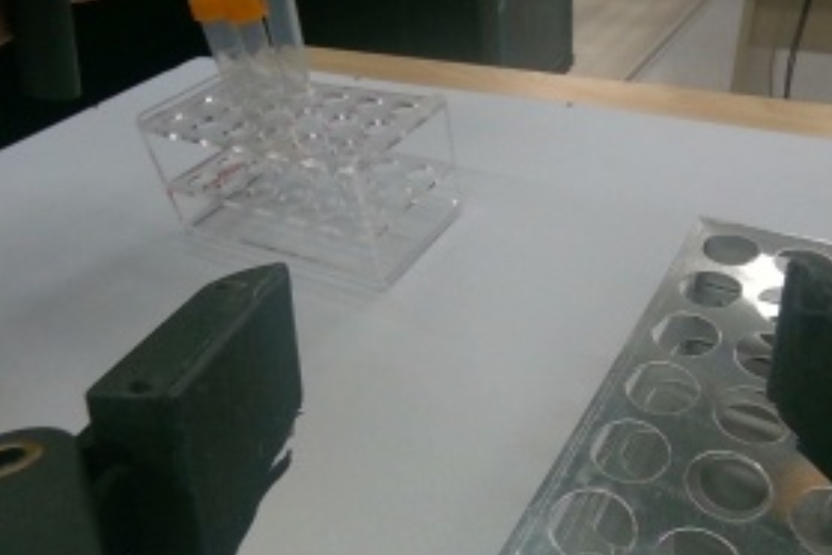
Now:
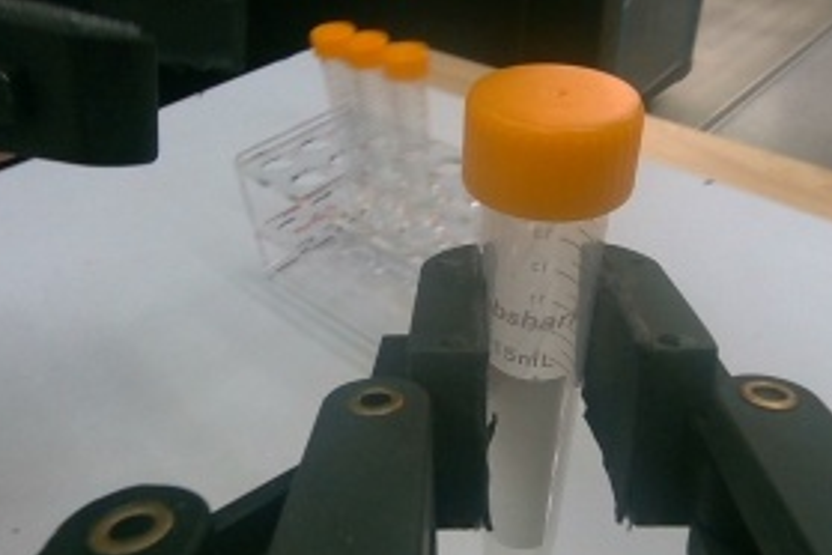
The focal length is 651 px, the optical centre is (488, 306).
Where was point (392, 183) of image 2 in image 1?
[282, 116]
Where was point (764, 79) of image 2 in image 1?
[643, 63]
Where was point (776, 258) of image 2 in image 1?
[631, 149]
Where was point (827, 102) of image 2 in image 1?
[702, 76]
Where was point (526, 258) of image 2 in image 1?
moved
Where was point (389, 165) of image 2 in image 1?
[277, 105]
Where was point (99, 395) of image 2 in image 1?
[41, 343]
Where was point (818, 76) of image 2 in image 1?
[691, 53]
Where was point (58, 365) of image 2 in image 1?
out of view
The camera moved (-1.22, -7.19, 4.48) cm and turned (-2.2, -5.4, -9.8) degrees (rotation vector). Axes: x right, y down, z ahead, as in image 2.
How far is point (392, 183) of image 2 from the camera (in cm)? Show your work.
In image 1: (282, 116)
Lens distortion: small
Without the rotation = (282, 116) rotated by (2.2, 5.4, 9.8) degrees = (382, 66)
Disparity in y = 66 − 183 = -117 px
Pixels from centre = 66 − 306 = -240 px
Depth = (focal length × move down − pixels from centre × move ahead) ÷ disparity = (651 × (-7.19) − (-240) × 4.48) ÷ (-117) = (-4680.69 − (-1075.2)) ÷ (-117) = -3605.49 ÷ (-117) = 30.8 cm
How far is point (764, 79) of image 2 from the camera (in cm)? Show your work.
In image 1: (643, 63)
Lens distortion: small
Without the rotation = (643, 63) rotated by (2.2, 5.4, 9.8) degrees = (756, 63)
Disparity in y = 63 − 79 = -16 px
Pixels from centre = 63 − 306 = -243 px
Depth = (focal length × move down − pixels from centre × move ahead) ÷ disparity = (651 × (-7.19) − (-243) × 4.48) ÷ (-16) = (-4680.69 − (-1088.64)) ÷ (-16) = -3592.05 ÷ (-16) = 224.5 cm
